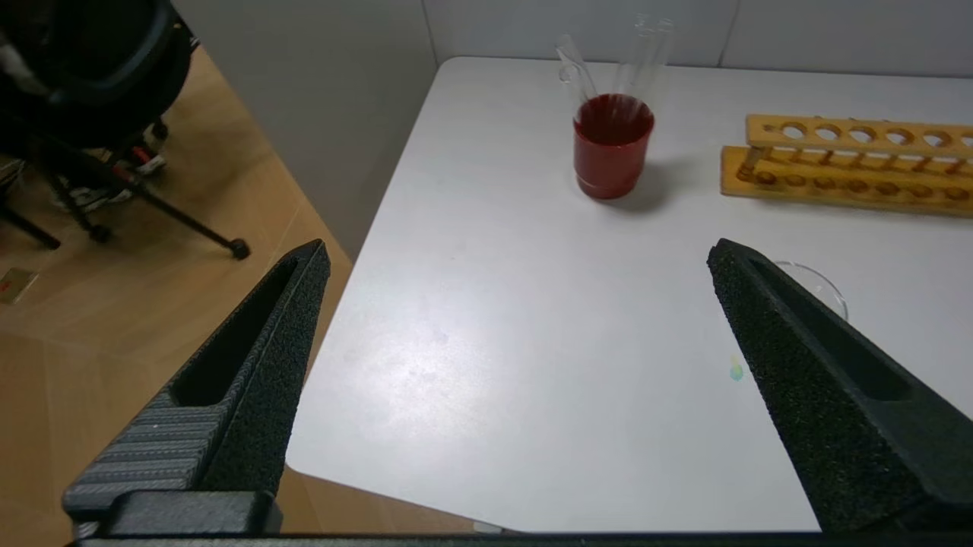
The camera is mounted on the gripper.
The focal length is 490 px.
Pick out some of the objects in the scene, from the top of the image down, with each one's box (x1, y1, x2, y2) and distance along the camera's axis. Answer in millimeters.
red cup: [574, 93, 654, 199]; 544 mm
wooden test tube rack: [721, 114, 973, 217]; 527 mm
clear glass dish: [775, 261, 848, 321]; 482 mm

